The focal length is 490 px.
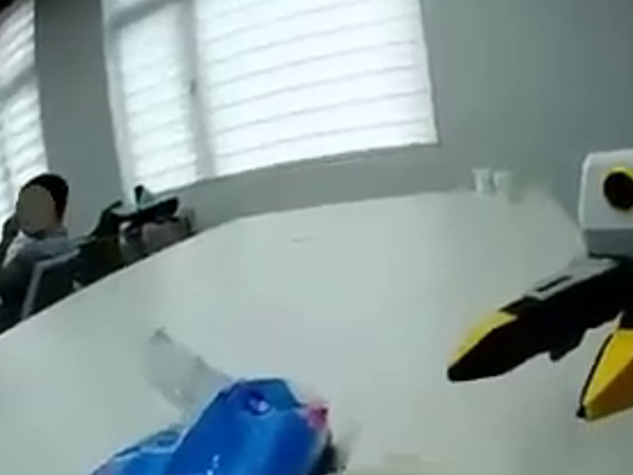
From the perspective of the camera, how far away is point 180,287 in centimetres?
85.9

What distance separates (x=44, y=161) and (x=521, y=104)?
282.5 centimetres

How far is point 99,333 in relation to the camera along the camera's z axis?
2.270 feet

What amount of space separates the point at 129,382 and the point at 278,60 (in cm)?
203.1

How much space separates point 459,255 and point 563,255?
15.5 cm

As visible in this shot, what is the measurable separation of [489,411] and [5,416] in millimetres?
525

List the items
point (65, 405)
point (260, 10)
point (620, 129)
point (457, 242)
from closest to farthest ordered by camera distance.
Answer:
point (65, 405), point (457, 242), point (620, 129), point (260, 10)

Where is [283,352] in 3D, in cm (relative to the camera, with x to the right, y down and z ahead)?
(-3.4, 11.1, 47.0)

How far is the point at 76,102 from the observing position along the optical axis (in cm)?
269.3

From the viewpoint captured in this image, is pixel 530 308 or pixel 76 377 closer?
pixel 530 308

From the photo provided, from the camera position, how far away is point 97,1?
99.43 inches

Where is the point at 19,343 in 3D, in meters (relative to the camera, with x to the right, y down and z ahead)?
(-0.572, 0.155, 0.784)

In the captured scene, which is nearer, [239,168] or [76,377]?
[76,377]

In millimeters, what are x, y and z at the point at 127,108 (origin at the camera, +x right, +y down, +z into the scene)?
(-1098, -780, 2599)

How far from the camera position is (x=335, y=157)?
2207 millimetres

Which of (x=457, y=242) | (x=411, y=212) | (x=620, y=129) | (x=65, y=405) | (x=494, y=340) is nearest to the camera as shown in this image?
(x=494, y=340)

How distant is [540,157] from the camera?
72.89 inches

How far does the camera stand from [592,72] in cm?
168.6

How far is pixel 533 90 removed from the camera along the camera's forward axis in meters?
1.81

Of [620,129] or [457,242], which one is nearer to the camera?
[457,242]

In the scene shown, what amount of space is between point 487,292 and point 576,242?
0.959 ft

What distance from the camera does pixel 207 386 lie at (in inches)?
10.47

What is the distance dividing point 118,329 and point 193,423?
51.5cm
